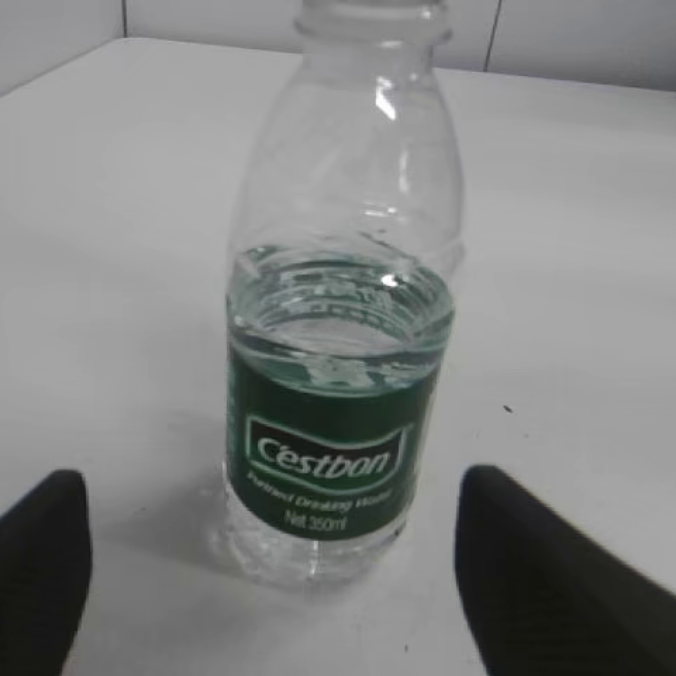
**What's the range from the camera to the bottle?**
175 mm

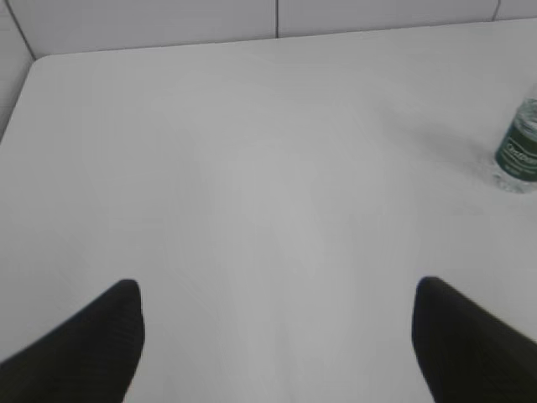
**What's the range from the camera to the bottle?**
451 mm

